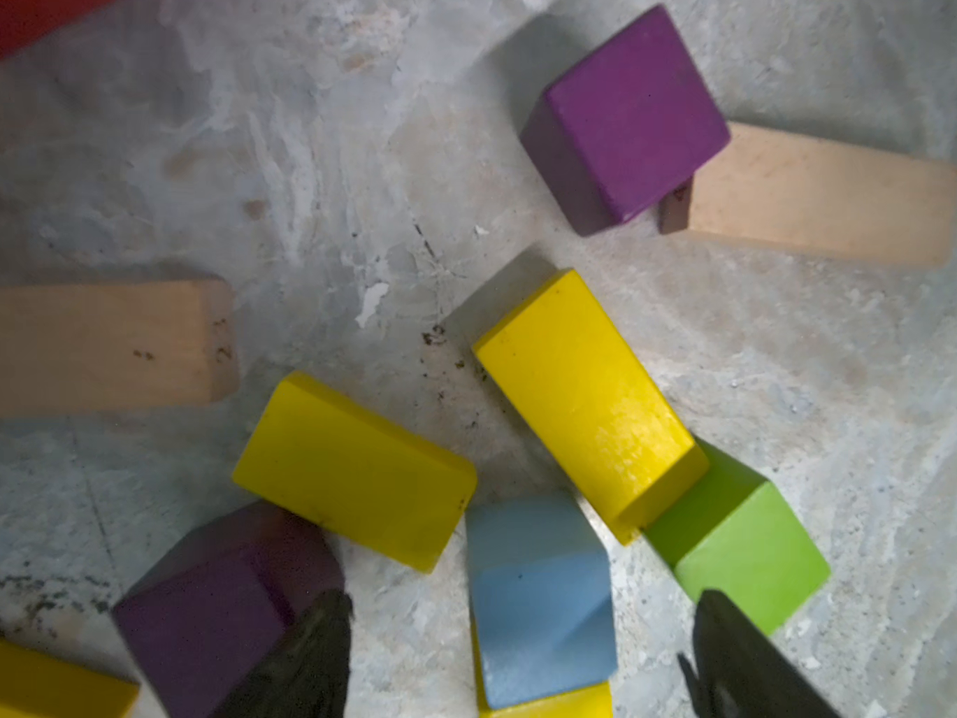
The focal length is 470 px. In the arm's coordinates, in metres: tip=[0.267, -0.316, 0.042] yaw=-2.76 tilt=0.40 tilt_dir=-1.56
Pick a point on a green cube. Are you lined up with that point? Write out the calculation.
Green cube: at (740, 550)
Where the gripper would land: (518, 594)
Gap right in the picture ~ 0.050 m
Gap up in the picture ~ 0.005 m
Picture right, in the arm's axes = (cos(yaw), sin(yaw)) = (cos(-2.76), sin(-2.76)) = (-0.928, -0.372)
Picture up, in the arm's axes = (-sin(yaw), cos(yaw)) = (0.372, -0.928)
Move = gap right * picture right + gap up * picture up = 0.050 * (-0.928, -0.372) + 0.005 * (0.372, -0.928) = (-0.045, -0.023) m
New position = tip + move = (0.267, -0.316) + (-0.045, -0.023) = (0.222, -0.339) m
Length of the move = sqrt((-0.045)**2 + (-0.023)**2) = 0.051 m
Lined up (within 0.02 m)? 0.051 >= 0.02, so no
